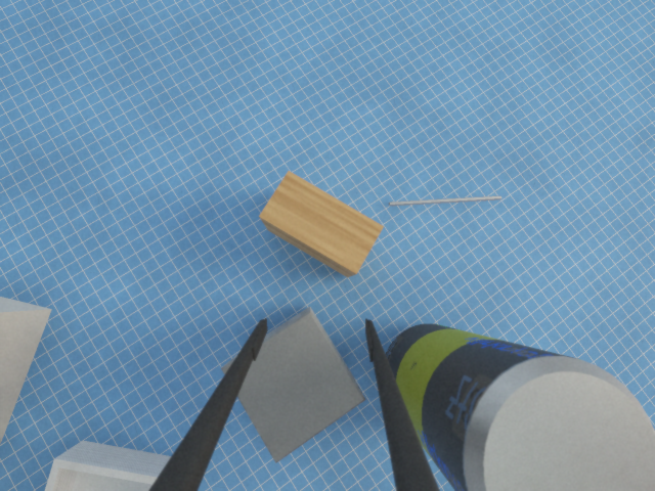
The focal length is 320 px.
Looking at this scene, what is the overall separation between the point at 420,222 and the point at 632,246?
163 mm

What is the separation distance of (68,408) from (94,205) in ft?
0.436

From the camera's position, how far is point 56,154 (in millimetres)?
225

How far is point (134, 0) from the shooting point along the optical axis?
0.807 ft

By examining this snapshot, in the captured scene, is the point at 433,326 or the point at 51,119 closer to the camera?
the point at 433,326

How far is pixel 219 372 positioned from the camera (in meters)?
0.210

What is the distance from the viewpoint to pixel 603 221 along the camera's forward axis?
24.2 cm

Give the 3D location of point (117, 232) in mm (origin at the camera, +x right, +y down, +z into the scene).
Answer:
(-145, -9, 220)

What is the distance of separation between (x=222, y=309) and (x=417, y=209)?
0.155 meters

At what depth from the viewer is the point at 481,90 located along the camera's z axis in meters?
0.252

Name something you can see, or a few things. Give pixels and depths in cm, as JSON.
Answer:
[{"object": "can", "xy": [520, 415], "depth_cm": 9.9}, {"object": "block", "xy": [297, 385], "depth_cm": 16.1}]

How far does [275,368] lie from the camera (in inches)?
6.37

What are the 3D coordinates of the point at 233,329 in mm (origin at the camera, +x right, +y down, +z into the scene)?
(-63, 57, 215)

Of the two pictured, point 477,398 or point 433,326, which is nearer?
point 477,398

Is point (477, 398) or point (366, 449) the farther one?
point (366, 449)

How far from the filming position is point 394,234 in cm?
23.1

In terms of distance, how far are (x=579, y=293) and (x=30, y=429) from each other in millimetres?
379

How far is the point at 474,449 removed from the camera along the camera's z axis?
99mm
